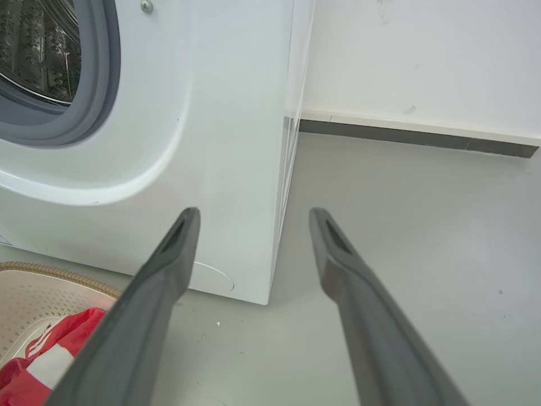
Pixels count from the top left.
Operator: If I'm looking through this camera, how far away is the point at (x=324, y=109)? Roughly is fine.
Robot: roughly 0.84 metres
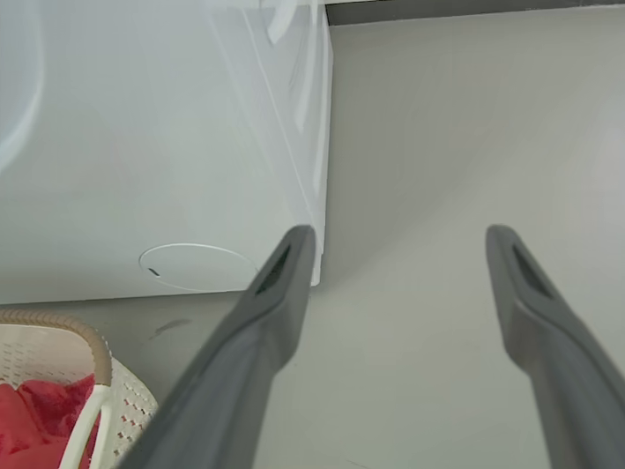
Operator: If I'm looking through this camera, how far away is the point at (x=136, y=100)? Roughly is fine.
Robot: roughly 0.29 metres
